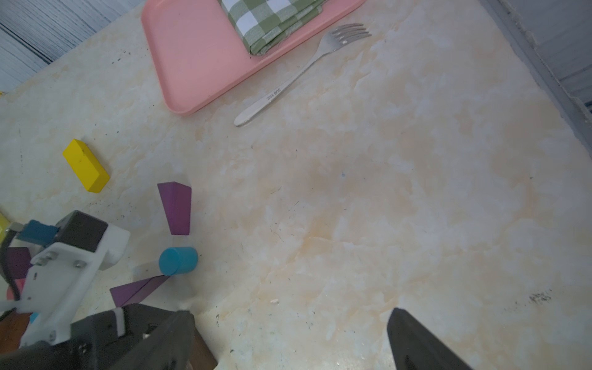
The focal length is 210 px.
Prompt: What is the distance between the camera and the blue cylinder in inches? A rough figure will do. Reply in plain English.
Response: The blue cylinder appears at a camera distance of 9 in.

Prompt: From fingertips to the fork, what's the distance in inches? A rough figure will do. Reply in plain English.
Response: Distance from the fingertips to the fork: 11 in.

Prompt: Which way is the blue cylinder from the gripper, left or right? Reply in plain English.
Response: Relative to the end effector, the blue cylinder falls on the left.

